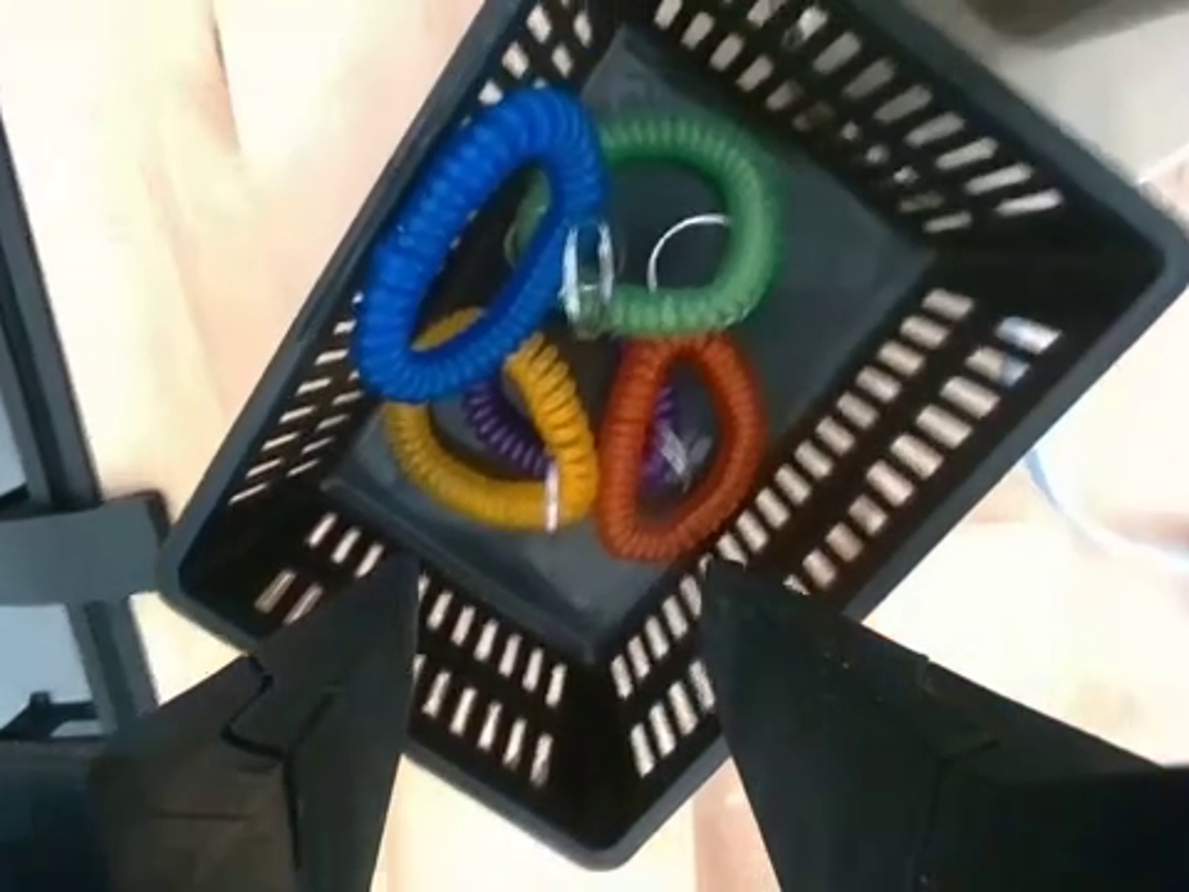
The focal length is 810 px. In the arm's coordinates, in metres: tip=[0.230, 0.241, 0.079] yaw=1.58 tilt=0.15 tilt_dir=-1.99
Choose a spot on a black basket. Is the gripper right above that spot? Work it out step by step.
Black basket: at (952, 323)
Where the gripper would land: (595, 441)
Error right in the picture ≈ 0.069 m
Error up in the picture ≈ 0.027 m
Picture right, in the arm's axes = (cos(yaw), sin(yaw)) = (cos(1.58), sin(1.58)) = (-0.009, 1.000)
Picture up, in the arm's axes = (-sin(yaw), cos(yaw)) = (-1.000, -0.009)
Move = error right * picture right + error up * picture up = 0.069 * (-0.009, 1.000) + 0.027 * (-1.000, -0.009) = (-0.028, 0.069) m
Goal = tip + move = (0.230, 0.241) + (-0.028, 0.069) = (0.202, 0.310) m
Distance to move = sqrt((-0.028)^2 + 0.069^2) = 0.074 m
Lined up (within 0.02 m)? 0.074 >= 0.02, so no
